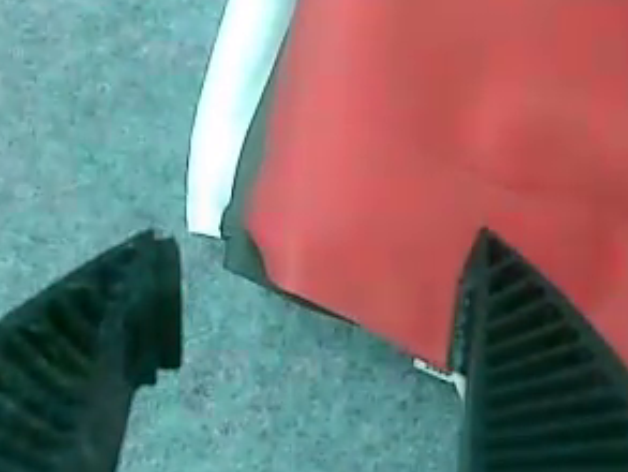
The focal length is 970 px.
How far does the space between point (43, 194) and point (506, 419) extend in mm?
212

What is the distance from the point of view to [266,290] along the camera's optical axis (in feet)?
1.00

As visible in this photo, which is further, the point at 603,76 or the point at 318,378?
the point at 318,378

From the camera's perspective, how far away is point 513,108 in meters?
0.26

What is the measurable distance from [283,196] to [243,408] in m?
0.09

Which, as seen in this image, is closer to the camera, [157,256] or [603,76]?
[157,256]

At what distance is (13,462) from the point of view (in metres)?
0.09

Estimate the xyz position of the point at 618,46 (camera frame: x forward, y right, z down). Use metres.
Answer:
(0.266, 0.082, -0.051)

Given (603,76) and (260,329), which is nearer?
(603,76)

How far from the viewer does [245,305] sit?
0.30m

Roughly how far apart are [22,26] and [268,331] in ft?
0.39

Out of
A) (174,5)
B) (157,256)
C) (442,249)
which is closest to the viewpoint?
(157,256)

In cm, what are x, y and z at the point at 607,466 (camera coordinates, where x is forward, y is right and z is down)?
(9.5, 2.7, 2.1)

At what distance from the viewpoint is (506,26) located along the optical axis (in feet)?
0.86

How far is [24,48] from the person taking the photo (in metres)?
0.28

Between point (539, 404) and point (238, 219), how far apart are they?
0.17m

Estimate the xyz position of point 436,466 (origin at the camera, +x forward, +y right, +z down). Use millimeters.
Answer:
(322, 38, 72)

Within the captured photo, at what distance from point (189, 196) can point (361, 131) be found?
0.06 meters

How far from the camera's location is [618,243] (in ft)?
0.90

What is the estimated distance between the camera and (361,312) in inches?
9.60

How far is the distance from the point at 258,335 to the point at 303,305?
1.7 centimetres

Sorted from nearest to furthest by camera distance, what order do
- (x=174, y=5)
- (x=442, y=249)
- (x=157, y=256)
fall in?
(x=157, y=256) < (x=442, y=249) < (x=174, y=5)

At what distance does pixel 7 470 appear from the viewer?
0.09 meters
